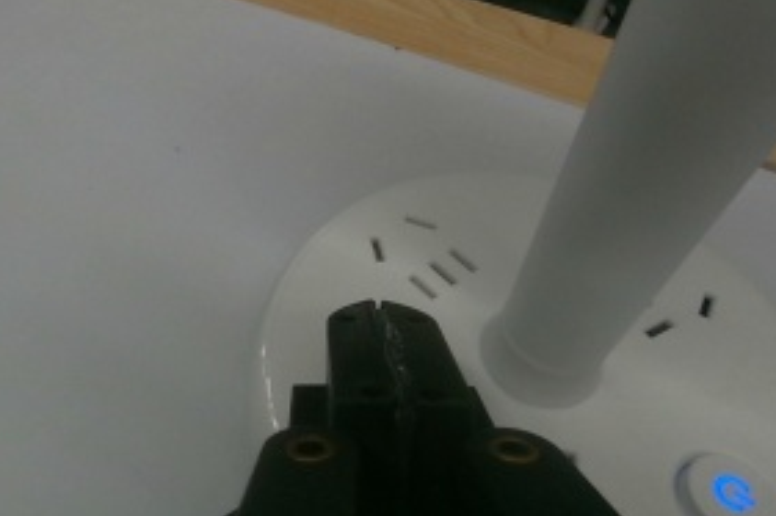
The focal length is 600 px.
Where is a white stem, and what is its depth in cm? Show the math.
Position in the image: (644, 186)
Edges: (588, 103), (723, 208)
Span in the image = sqrt((723 - 588)**2 + (208 - 103)**2) = 171 px
Real span ~ 2.2 cm
Depth = focal length * real span / span in the image = 600 * 2.2 / 171 = 7.7 cm
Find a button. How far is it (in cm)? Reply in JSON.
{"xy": [730, 492], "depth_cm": 10.6}
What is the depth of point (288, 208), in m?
0.19
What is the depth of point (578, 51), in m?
0.28
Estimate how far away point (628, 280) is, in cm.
9.1
